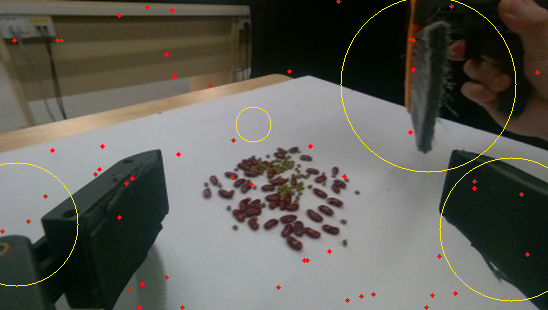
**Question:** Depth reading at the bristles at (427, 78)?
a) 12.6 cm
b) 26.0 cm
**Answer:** b

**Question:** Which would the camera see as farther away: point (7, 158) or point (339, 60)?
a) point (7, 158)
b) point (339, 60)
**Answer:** b

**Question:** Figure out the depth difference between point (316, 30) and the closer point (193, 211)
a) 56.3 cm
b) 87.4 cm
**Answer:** b

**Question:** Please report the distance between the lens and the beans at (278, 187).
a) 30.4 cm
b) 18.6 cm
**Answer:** a

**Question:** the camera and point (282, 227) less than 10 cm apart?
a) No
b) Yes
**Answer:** a

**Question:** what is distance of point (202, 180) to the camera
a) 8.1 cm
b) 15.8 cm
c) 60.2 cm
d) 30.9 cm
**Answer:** d

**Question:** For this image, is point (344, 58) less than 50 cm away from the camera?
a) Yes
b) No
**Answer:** b

